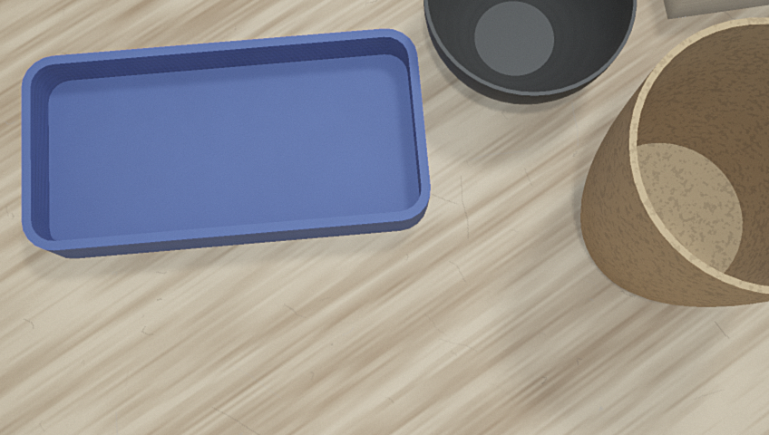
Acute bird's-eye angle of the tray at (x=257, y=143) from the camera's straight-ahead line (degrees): 86
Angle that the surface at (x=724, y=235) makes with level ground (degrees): 0
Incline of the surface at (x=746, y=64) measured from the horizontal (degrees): 88
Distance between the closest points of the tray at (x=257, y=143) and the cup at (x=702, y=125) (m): 0.059
